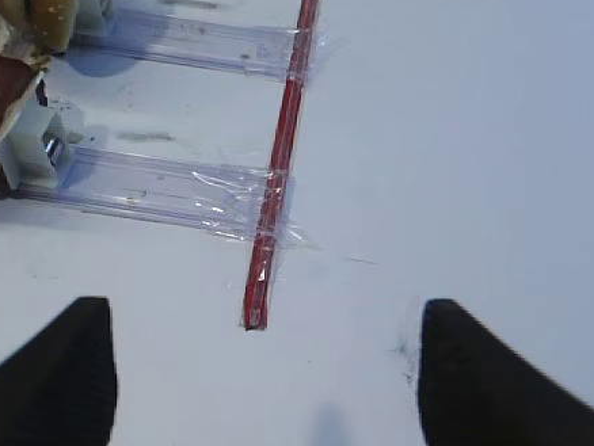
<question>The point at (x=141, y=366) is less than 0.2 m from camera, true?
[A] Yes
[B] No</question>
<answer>B</answer>
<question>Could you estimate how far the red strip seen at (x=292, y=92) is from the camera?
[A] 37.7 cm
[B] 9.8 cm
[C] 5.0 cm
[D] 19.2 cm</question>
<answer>A</answer>
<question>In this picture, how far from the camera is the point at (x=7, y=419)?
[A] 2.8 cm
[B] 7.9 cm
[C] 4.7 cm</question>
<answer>B</answer>
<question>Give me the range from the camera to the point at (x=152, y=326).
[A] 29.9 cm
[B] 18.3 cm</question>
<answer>A</answer>
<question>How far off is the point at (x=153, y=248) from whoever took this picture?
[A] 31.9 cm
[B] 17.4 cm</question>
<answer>A</answer>
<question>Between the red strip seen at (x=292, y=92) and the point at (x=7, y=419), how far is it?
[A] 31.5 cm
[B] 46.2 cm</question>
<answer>A</answer>
